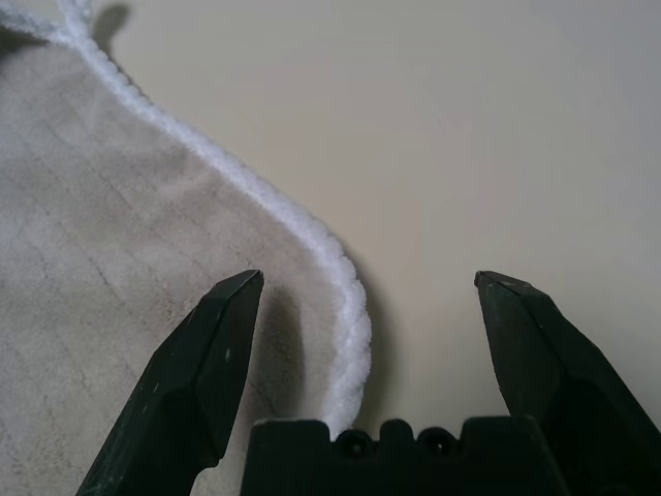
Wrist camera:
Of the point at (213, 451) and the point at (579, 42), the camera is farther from the point at (579, 42).
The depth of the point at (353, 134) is 16.8cm.
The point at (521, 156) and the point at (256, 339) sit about 12.3cm from each other.
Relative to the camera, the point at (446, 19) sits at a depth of 19.9cm.
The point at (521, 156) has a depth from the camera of 16.0cm.
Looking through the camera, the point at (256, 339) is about 13.0cm away.
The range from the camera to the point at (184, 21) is 20.7cm.
